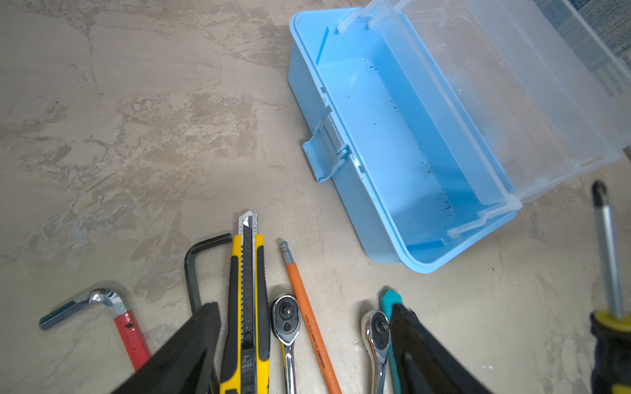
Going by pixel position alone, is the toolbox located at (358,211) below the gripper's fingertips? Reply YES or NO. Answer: NO
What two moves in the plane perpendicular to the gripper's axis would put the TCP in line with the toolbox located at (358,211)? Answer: right 59mm, then down 30mm
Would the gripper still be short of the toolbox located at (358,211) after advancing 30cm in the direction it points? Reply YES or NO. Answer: NO
